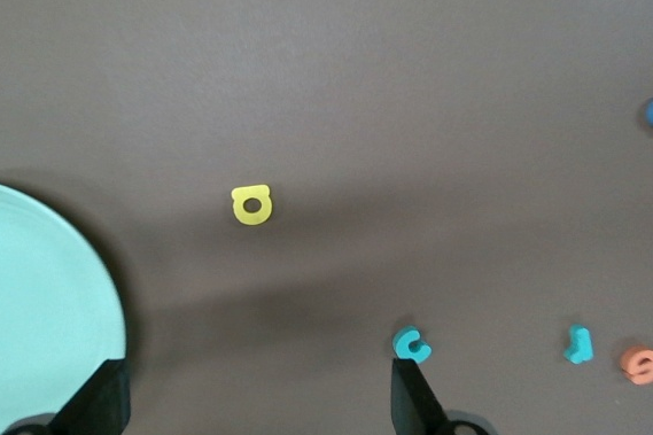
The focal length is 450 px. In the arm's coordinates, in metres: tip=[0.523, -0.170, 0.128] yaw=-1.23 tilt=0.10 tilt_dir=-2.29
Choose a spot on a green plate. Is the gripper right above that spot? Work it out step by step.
Green plate: at (22, 320)
Going straight down, the gripper lands at: (264, 260)
Offset right in the picture ≈ -0.157 m
Offset up in the picture ≈ -0.032 m
Picture right, in the arm's axes = (cos(yaw), sin(yaw)) = (cos(-1.23), sin(-1.23)) = (0.334, -0.942)
Picture up, in the arm's axes = (-sin(yaw), cos(yaw)) = (0.942, 0.334)
Move = offset right · picture right + offset up · picture up = -0.157 · (0.334, -0.942) + (-0.032) · (0.942, 0.334) = (-0.083, 0.137) m
New position = tip + move = (0.523, -0.170) + (-0.083, 0.137) = (0.440, -0.033) m
Length of the move = √((-0.083)² + 0.137²) = 0.160 m
Lined up (within 0.02 m)? 0.160 ≥ 0.02, so no
